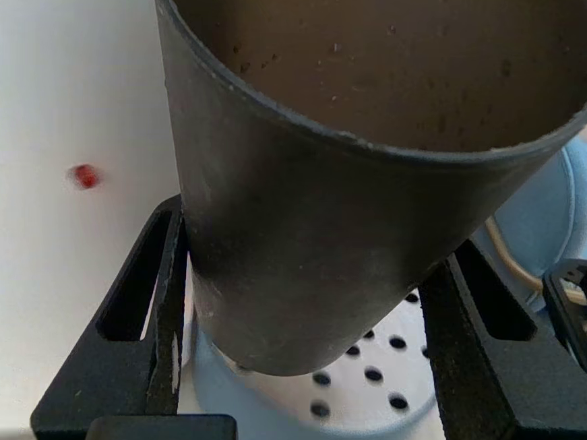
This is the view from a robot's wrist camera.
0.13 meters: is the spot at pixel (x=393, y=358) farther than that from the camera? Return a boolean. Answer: True
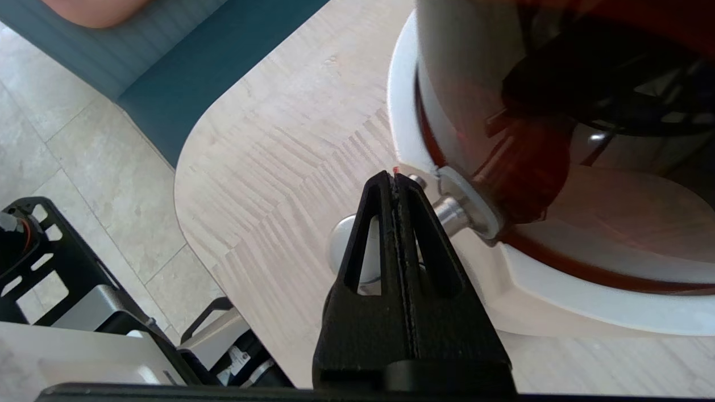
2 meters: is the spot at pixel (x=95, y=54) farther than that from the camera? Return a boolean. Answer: False
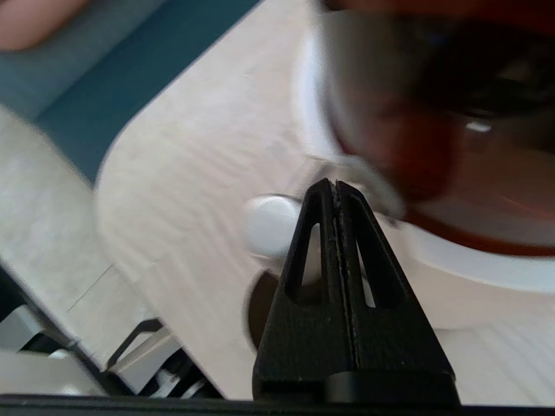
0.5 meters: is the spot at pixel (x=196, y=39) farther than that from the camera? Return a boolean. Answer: True
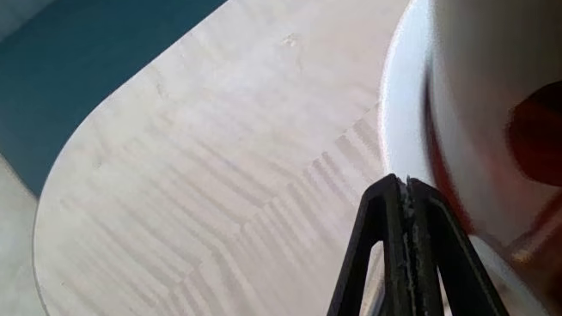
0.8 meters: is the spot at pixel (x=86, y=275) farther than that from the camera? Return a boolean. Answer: False
